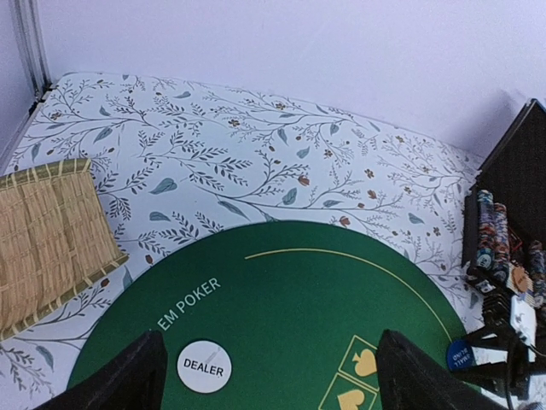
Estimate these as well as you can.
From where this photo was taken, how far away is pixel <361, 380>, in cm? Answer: 24.9 centimeters or so.
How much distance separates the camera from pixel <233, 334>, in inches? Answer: Looks like 9.7 inches.
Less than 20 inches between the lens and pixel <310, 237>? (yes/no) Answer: yes
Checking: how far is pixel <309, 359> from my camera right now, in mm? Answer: Estimated at 250 millimeters.
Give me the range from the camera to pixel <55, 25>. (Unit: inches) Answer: Maybe 11.6 inches.
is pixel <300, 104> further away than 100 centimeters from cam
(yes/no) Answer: no
